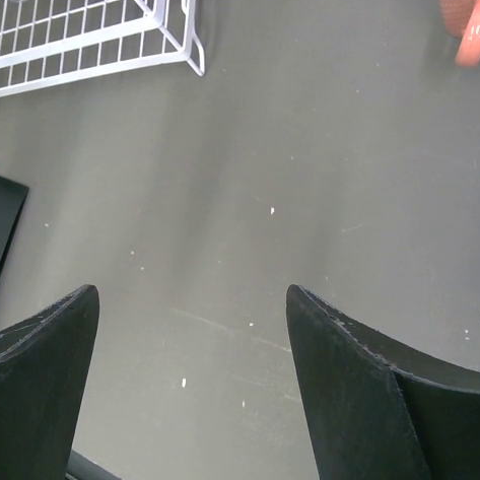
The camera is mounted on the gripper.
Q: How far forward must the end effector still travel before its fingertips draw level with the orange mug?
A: 18.5 centimeters
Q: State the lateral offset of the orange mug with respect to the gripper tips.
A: right 17.7 centimeters
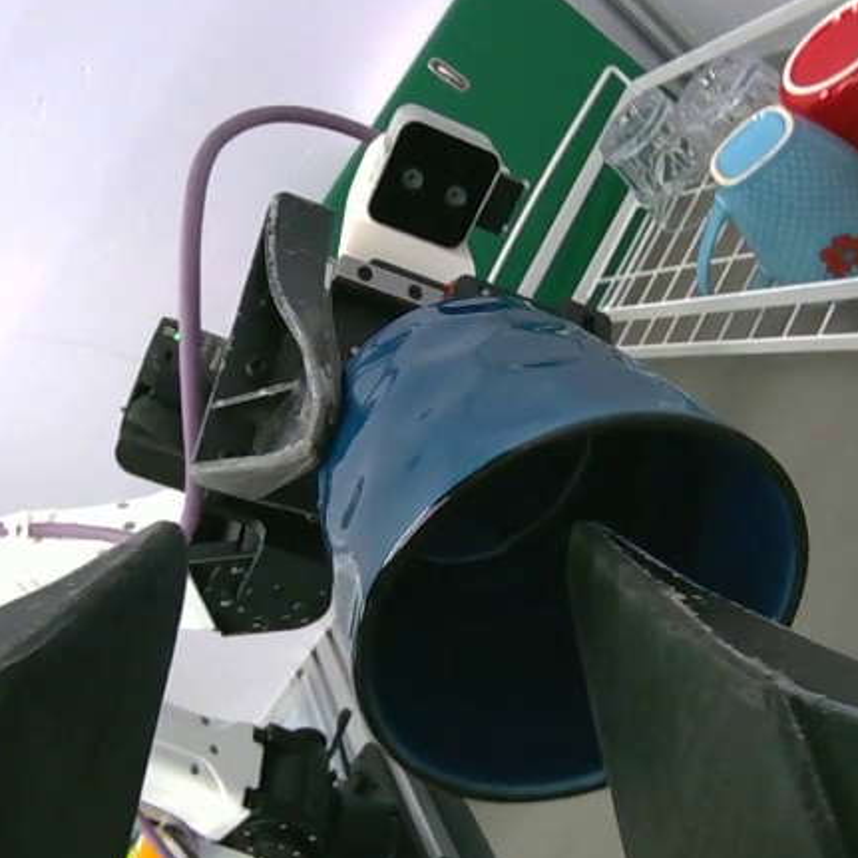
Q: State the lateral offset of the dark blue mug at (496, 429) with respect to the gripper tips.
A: right 2.0 centimeters
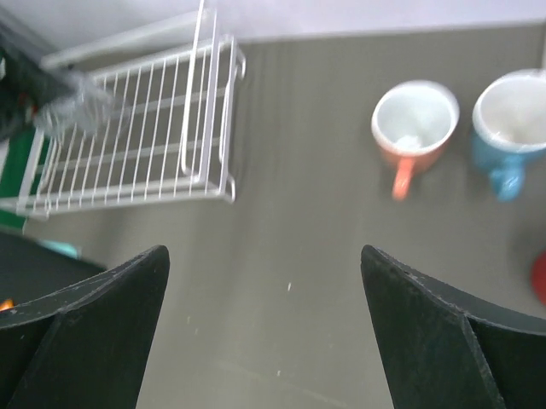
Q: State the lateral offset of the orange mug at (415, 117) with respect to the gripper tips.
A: right 16.9 centimeters
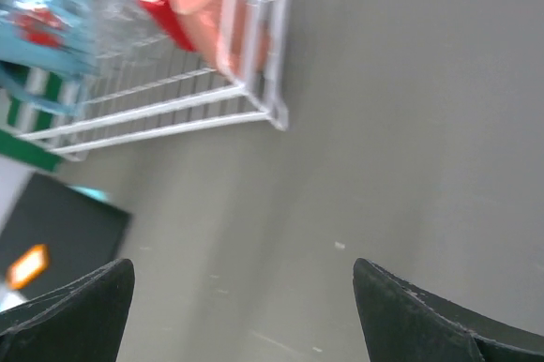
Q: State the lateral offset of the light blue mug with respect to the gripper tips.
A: left 15.6 centimeters
